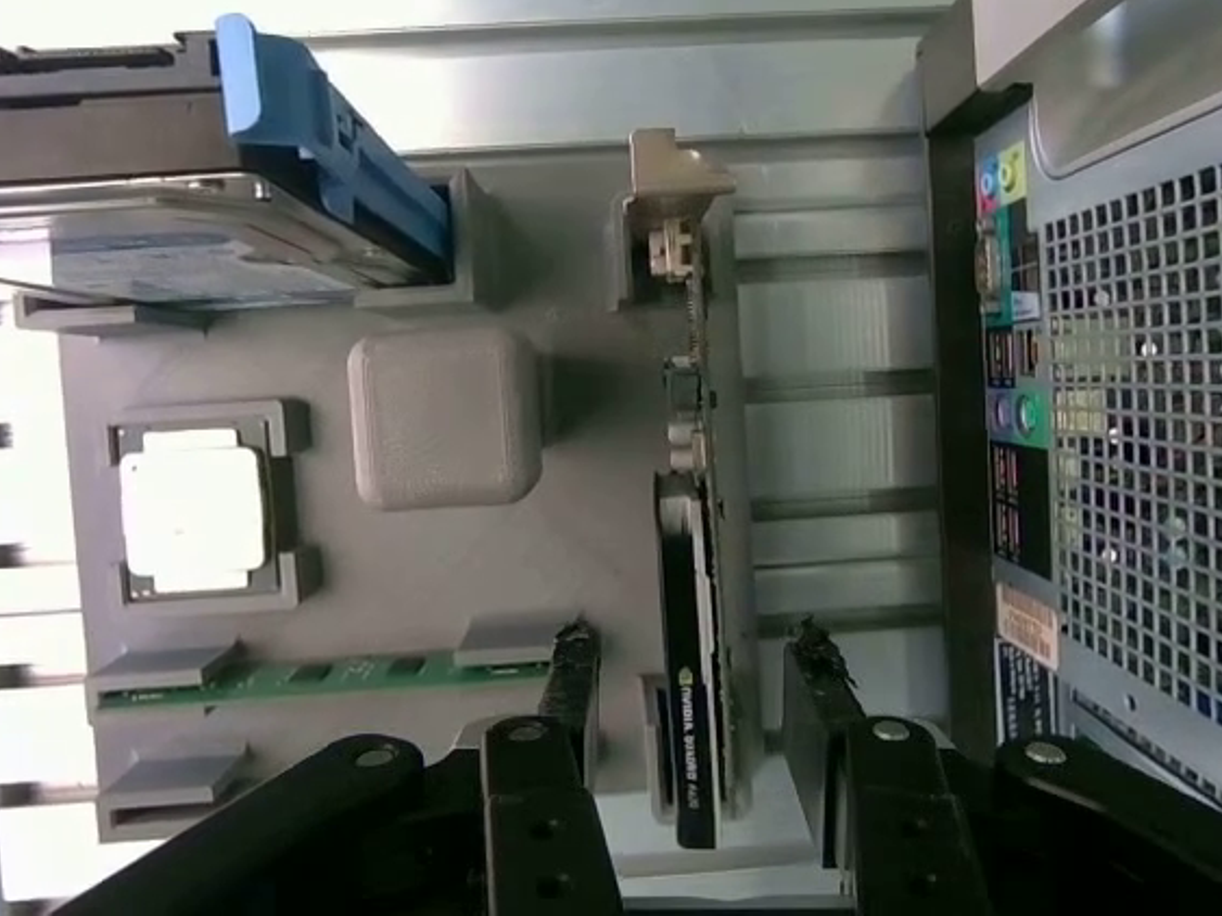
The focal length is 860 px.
the square grey block seen at (448, 400) breadth ... 30 mm.
camera depth of the square grey block seen at (448, 400) ... 136 mm.
